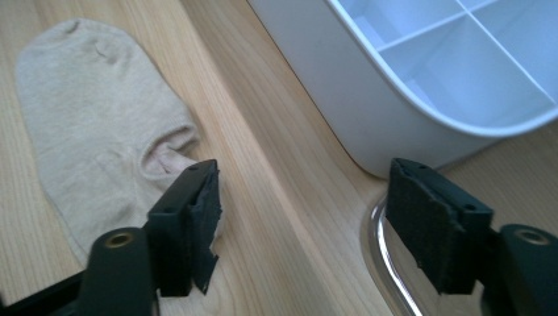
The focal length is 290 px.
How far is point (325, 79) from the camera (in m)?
0.147
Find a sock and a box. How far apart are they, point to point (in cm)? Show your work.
Sock: pixel (92, 125), depth ~ 17.3 cm
Box: pixel (423, 79), depth ~ 18.5 cm
Difference in the image plane ~ 20.9 cm
Depth difference = 18.5 - 17.3 = 1.2 cm
Distance = sqrt(difference in the image plane**2 + depth difference**2) = sqrt(20.9**2 + 1.2**2) = 20.9 cm
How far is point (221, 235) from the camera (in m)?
0.156
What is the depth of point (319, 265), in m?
0.154
